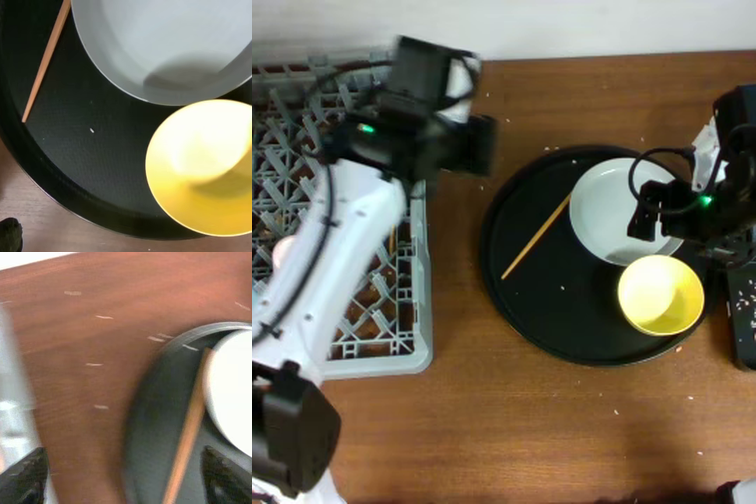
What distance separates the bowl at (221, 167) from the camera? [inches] 9.8 in
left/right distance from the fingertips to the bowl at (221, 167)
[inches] 3.1 in right
